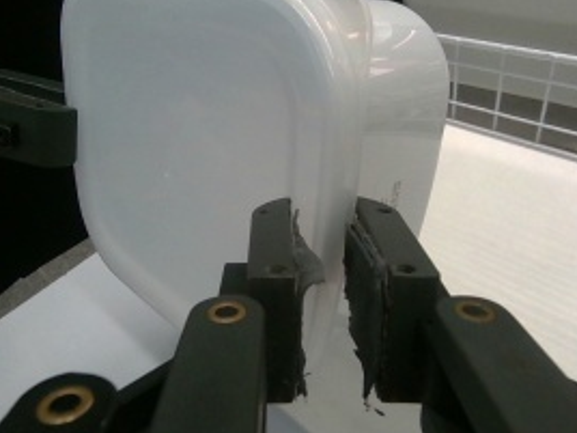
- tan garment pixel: not in frame
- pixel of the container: (216, 115)
